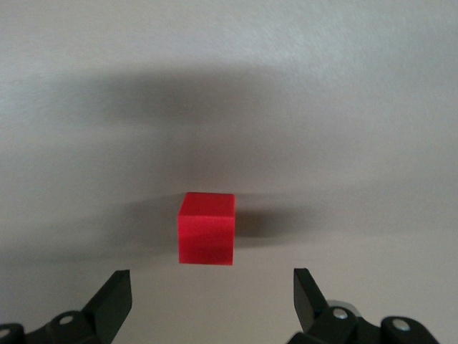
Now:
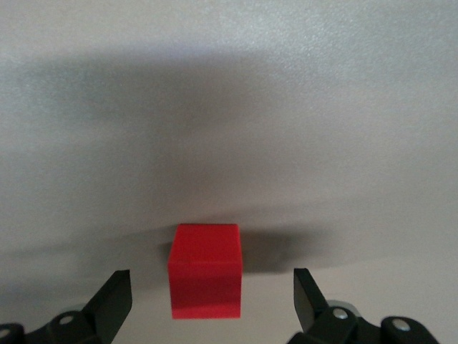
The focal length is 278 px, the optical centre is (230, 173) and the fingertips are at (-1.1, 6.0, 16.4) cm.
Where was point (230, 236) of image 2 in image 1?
[227, 201]
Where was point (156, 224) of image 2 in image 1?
[167, 193]
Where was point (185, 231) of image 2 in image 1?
[192, 196]
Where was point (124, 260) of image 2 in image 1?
[139, 222]
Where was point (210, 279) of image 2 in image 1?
[210, 230]
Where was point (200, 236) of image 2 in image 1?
[203, 200]
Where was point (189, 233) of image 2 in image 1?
[194, 198]
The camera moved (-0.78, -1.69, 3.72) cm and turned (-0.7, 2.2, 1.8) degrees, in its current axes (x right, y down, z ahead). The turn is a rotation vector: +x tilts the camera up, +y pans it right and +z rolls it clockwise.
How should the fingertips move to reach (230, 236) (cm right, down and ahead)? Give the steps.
Match in image 1: (227, 201)
Lens distortion: small
Without the rotation = (227, 201) rotated by (0.7, -2.2, -1.8) degrees = (217, 198)
Disparity in y = 198 - 236 = -38 px
Pixels from centre = 198 - 173 = 25 px
Depth = (focal length · move down - pixels from centre · move ahead) / disparity = (278 · (-1.69) - 25 · 3.72) / (-38) = (-469.82 - 93) / (-38) = -562.82 / (-38) = 14.8 cm
Right of the camera = (x - centre x) · depth / focal length = (230 - 230) · 14.8 / 278 = 0.0 cm
Down from the camera = (y - centre y) · depth / focal length = (236 - 173) · 14.8 / 278 = 3.4 cm
Offset = (right, down, depth) - fingertips = (0.0, 3.4, 14.8) - (-1.1, 6.0, 16.4) = (1.1, -2.6, -1.6) cm
Would closing now pinch that exact spot? no
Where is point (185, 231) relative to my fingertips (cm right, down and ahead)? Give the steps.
Match in image 1: (192, 196)
Lens distortion: small
Without the rotation = (192, 196) rotated by (0.7, -2.2, -1.8) degrees = (182, 194)
Disparity in y = 194 - 231 = -37 px
Pixels from centre = 194 - 173 = 21 px
Depth = (focal length · move down - pixels from centre · move ahead) / disparity = (278 · (-1.69) - 21 · 3.72) / (-37) = (-469.82 - 78.12) / (-37) = -547.94 / (-37) = 14.8 cm
Right of the camera = (x - centre x) · depth / focal length = (185 - 230) · 14.8 / 278 = -2.4 cm
Down from the camera = (y - centre y) · depth / focal length = (231 - 173) · 14.8 / 278 = 3.1 cm
Offset = (right, down, depth) - fingertips = (-2.4, 3.1, 14.8) - (-1.1, 6.0, 16.4) = (-1.3, -2.9, -1.6) cm
Would closing now pinch that exact spot? no
